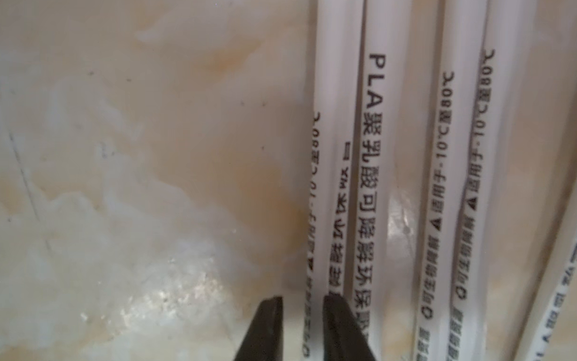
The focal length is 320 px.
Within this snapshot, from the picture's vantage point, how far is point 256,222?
0.360ft

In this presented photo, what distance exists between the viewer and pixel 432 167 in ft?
0.34

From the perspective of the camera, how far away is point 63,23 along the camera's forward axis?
93 millimetres

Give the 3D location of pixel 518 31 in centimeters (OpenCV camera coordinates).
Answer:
(7.1, -4.3, 9.1)

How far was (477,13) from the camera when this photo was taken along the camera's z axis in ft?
0.29

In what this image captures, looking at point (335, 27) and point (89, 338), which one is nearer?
point (335, 27)

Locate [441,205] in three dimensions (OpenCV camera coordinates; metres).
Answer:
(0.052, 0.007, 0.107)

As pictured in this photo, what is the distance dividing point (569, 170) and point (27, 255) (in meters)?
0.18

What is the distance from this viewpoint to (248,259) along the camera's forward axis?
11.3cm

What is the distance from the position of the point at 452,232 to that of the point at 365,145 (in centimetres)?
4.3

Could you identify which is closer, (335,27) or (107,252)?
(335,27)

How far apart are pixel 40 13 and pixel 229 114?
0.06 metres

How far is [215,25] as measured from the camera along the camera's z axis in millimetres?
93

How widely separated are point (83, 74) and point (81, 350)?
89 mm

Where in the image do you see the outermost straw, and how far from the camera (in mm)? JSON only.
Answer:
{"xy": [327, 209], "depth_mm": 105}

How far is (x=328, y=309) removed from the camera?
0.310 feet

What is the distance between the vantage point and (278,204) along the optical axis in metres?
0.11
